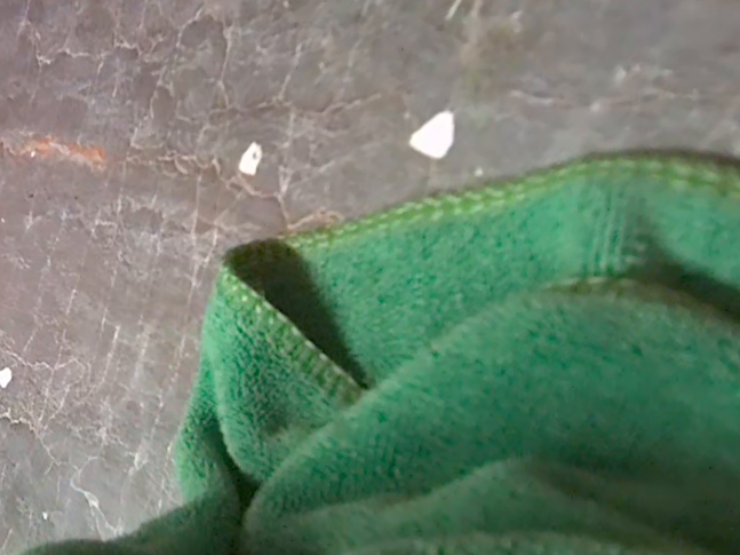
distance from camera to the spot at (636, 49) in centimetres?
15.2 cm.
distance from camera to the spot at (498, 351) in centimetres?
12.5 cm.
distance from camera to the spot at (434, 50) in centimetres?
17.4 cm.
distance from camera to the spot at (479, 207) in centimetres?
15.3 cm.
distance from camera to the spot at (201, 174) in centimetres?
20.5 cm.
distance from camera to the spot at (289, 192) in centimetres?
18.6 cm.
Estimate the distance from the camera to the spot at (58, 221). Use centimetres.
24.0 cm.
